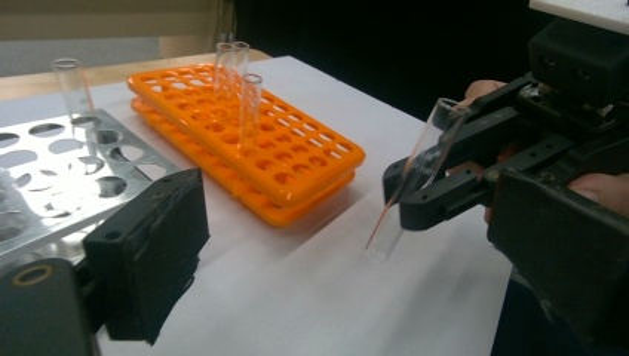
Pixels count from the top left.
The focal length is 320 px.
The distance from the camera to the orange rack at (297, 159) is 0.288 m.
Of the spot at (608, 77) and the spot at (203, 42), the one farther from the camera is the spot at (203, 42).
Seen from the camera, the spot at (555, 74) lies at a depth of 0.164 m.
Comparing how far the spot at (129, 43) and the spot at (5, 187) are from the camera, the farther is the spot at (129, 43).
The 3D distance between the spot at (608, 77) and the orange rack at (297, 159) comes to 0.209 m.
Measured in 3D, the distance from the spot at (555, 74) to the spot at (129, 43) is 1.750 m.
